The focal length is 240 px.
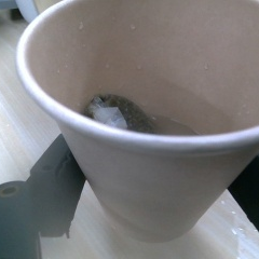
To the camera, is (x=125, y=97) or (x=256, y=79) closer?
(x=256, y=79)

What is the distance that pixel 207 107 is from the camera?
94mm

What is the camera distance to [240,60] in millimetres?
77

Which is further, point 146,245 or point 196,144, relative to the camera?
point 146,245

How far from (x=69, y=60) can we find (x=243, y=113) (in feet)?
0.199

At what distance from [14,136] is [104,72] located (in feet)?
0.430

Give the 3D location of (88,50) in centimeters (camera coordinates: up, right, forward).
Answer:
(2.8, -1.4, 8.3)

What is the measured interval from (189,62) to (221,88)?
1.6cm

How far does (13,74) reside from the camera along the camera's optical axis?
0.810ft

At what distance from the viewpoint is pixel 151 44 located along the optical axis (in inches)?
3.55

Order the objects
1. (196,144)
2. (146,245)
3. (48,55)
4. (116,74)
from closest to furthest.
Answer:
(196,144)
(48,55)
(116,74)
(146,245)

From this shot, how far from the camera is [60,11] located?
0.068 metres

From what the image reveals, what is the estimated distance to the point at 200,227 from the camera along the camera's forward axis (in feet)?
0.454

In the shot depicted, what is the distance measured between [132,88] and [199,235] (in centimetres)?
9.4

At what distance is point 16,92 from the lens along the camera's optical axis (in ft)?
0.746

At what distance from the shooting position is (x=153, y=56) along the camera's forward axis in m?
0.093

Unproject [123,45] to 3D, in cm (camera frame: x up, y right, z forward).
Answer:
(3.2, -0.2, 8.9)
